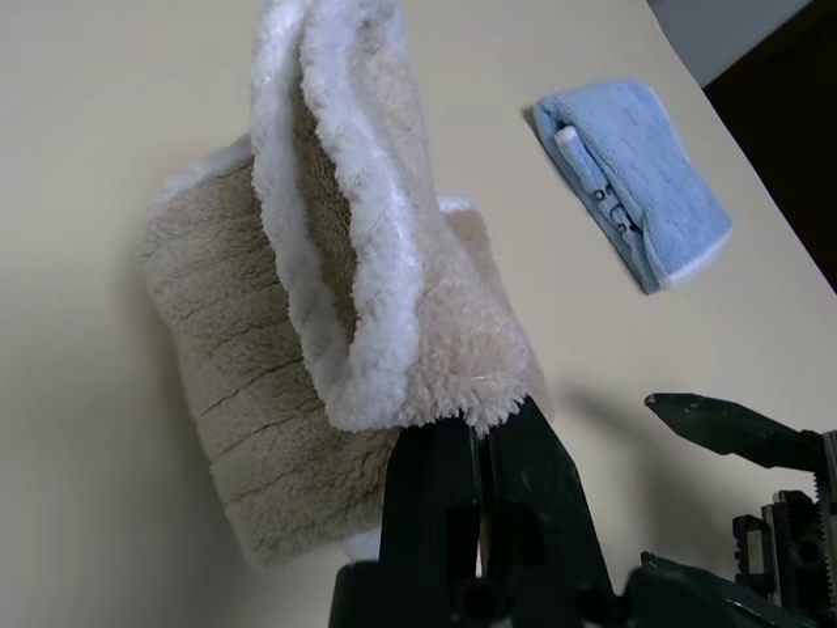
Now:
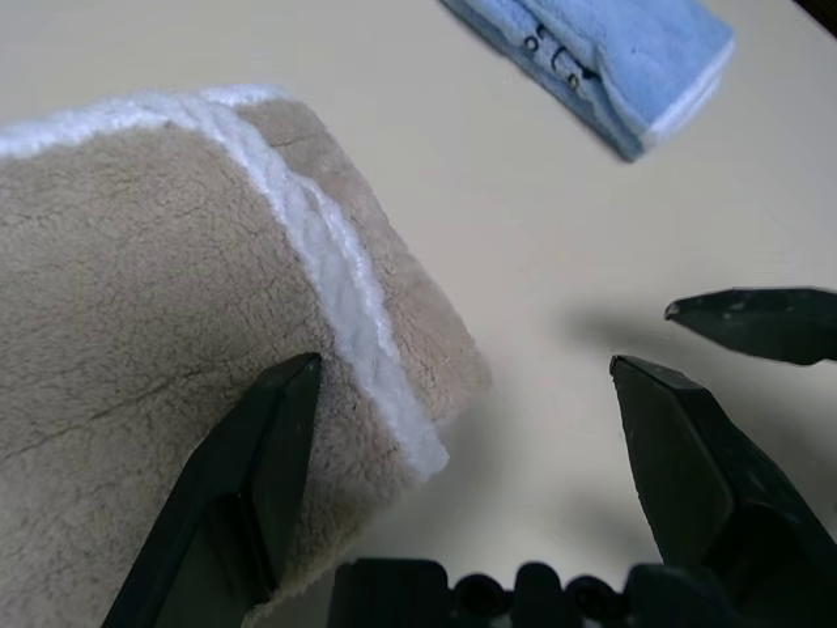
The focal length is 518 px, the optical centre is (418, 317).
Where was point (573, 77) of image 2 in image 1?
[622, 226]
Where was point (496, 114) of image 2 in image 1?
[565, 237]
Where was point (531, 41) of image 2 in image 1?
[600, 193]
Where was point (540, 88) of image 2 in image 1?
[596, 225]
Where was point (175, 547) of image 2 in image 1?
on the gripper
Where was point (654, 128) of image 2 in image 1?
[670, 278]
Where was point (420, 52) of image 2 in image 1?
[523, 180]
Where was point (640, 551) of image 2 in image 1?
[610, 561]
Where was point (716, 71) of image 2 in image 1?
[717, 248]
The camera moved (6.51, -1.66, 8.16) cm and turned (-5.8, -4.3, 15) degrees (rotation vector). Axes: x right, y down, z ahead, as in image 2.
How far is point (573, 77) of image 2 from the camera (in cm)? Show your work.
Match in image 1: (622, 226)
Lens distortion: small
Corrected for the turn = (622, 226) rotated by (5.8, 4.3, -15) degrees = (635, 109)
Disparity in x = 635 - 573 = 62 px
Pixels from centre = 635 - 418 = 217 px
Depth = (focal length * move right - pixels from centre * move ahead) / disparity = (518 * 6.51 - 217 * 8.16) / 62 = (3372.18 - 1770.72) / 62 = 1601.46 / 62 = 25.8 cm
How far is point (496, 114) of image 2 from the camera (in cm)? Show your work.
Match in image 1: (565, 237)
Lens distortion: small
Corrected for the turn = (565, 237) rotated by (5.8, 4.3, -15) degrees = (578, 138)
Disparity in x = 578 - 496 = 82 px
Pixels from centre = 578 - 418 = 160 px
Depth = (focal length * move right - pixels from centre * move ahead) / disparity = (518 * 6.51 - 160 * 8.16) / 82 = (3372.18 - 1305.6) / 82 = 2066.58 / 82 = 25.2 cm
